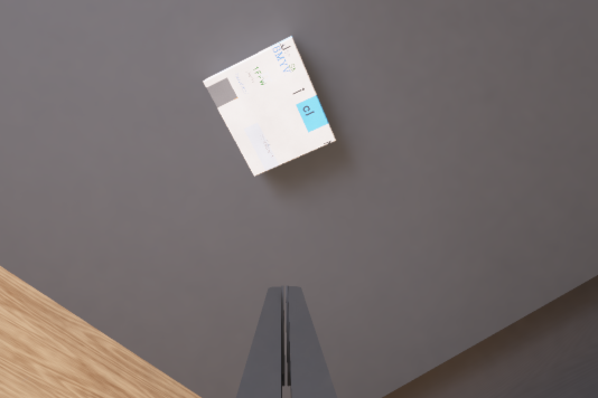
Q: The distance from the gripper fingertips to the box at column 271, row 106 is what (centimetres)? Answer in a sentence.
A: The straight-line distance between the gripper tips and the box at column 271, row 106 is 22.3 cm.
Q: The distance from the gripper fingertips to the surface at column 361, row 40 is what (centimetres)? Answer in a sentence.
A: The straight-line distance between the gripper tips and the surface at column 361, row 40 is 26.5 cm.
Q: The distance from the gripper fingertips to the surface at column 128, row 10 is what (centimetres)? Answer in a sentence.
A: The straight-line distance between the gripper tips and the surface at column 128, row 10 is 29.6 cm.
